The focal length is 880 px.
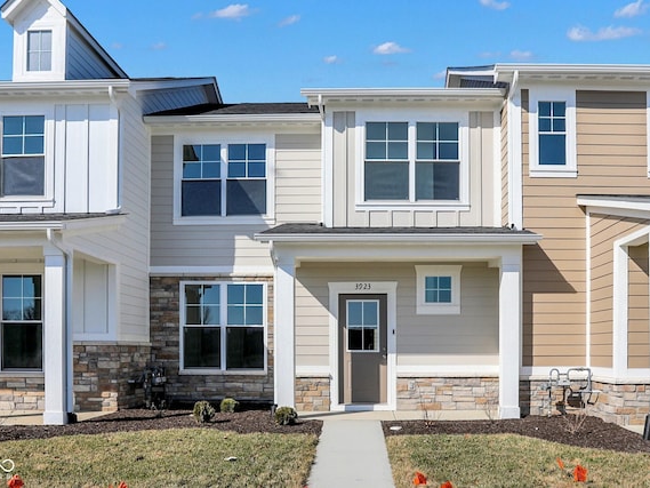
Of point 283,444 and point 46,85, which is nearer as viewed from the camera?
point 283,444

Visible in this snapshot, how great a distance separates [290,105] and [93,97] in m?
4.00

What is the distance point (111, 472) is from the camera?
885 centimetres

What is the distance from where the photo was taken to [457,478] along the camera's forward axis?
28.0ft

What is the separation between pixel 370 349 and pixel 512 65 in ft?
16.6

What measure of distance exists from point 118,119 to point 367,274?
4.75m

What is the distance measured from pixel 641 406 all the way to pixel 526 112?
15.4 ft

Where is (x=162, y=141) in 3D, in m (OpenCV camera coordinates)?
(-2.87, -1.82, 15.53)

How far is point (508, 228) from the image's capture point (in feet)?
44.6

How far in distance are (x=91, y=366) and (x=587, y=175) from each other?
27.1 feet

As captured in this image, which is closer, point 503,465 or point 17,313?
point 503,465

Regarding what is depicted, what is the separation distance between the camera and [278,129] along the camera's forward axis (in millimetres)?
15356

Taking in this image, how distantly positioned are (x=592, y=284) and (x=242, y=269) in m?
5.89

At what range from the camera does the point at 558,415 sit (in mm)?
12985

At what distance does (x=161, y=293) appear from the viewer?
15.4m

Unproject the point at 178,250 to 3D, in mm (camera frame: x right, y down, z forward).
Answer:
(-2567, 120, 15412)

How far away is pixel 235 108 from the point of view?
16.3m

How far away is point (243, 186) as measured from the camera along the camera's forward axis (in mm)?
15396

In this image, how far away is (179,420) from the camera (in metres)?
12.4

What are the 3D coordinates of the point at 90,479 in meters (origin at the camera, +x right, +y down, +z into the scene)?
(-2.29, 2.30, 8.59)

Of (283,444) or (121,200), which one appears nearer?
(283,444)
